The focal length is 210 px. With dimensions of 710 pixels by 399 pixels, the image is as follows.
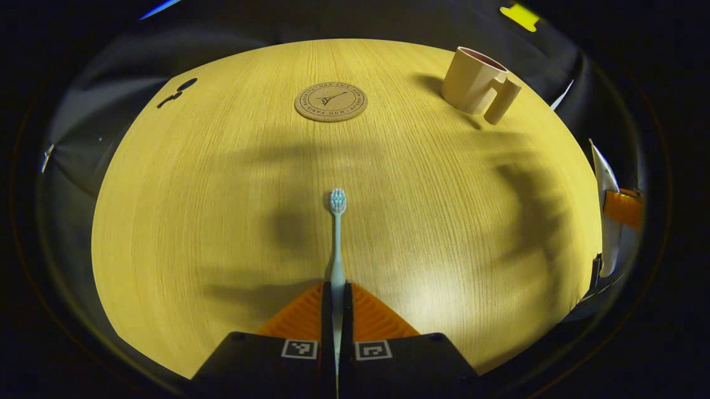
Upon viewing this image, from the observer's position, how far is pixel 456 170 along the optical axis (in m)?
0.190

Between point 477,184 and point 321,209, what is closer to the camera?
point 321,209

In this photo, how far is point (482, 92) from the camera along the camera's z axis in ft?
0.622

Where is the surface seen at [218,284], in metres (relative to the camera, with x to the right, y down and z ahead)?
(-0.112, 0.081, 0.126)

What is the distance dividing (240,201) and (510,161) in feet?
1.041

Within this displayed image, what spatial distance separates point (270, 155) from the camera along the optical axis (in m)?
0.181

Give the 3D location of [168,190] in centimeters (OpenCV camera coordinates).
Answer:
(-20.7, -1.2, 15.4)

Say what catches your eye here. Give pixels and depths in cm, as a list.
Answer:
- pale-blue plastic toothbrush (336,233): 15.3 cm

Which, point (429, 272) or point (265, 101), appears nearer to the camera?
point (429, 272)

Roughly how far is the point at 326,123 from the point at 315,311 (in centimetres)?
19.7

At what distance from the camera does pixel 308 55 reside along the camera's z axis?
0.915ft

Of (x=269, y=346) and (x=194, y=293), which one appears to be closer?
(x=269, y=346)

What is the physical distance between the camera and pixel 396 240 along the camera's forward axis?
15.7 centimetres

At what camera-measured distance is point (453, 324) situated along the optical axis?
12.8cm

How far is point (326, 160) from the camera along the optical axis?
183 mm

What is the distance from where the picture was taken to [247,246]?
0.472 feet

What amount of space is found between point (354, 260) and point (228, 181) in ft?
0.467

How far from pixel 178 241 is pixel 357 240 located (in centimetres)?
17.1
